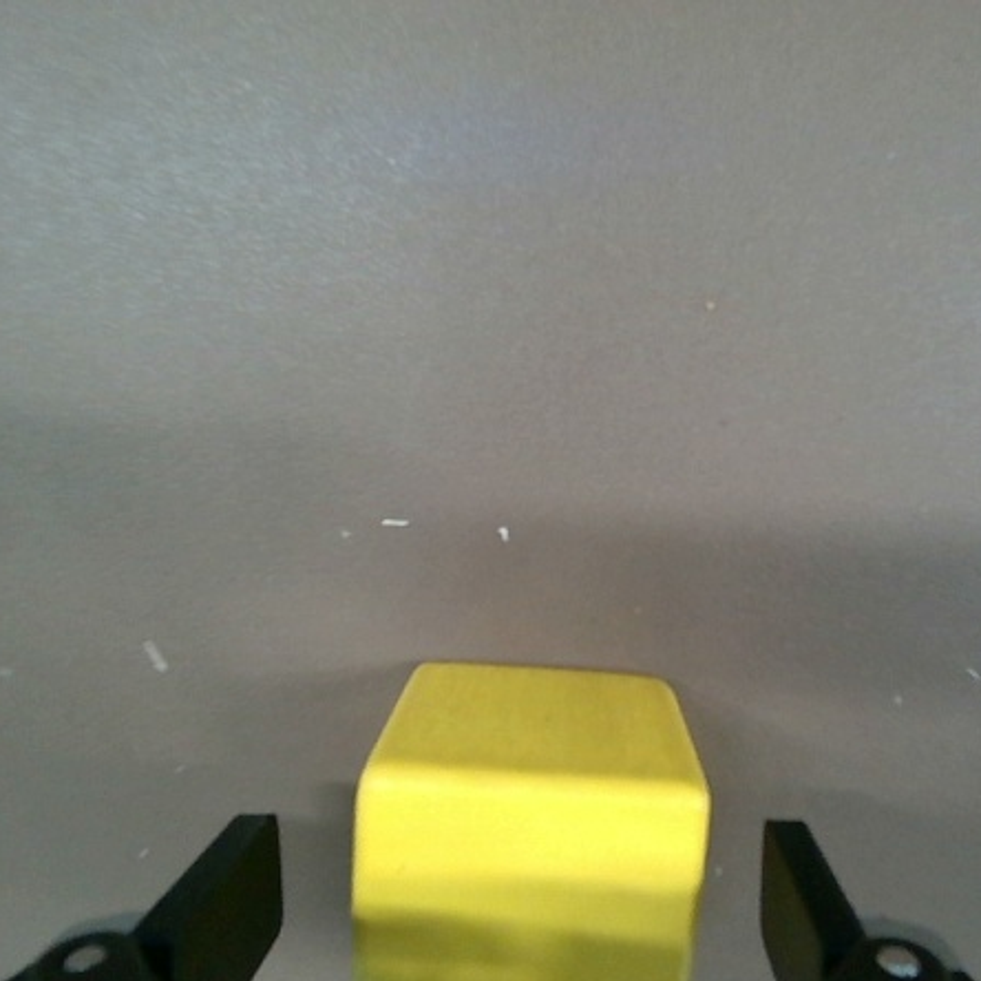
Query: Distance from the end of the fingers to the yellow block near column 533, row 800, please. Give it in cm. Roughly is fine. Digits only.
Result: 5
